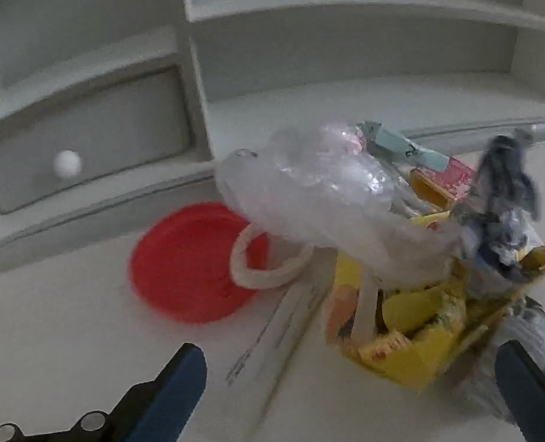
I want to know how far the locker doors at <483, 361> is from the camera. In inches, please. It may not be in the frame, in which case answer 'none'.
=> none
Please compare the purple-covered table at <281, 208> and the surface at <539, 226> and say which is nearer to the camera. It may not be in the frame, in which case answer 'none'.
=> none
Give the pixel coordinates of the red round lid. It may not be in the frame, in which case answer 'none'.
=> <186, 269>
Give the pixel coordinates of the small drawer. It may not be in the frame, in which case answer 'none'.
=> <80, 146>
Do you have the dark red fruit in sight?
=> no
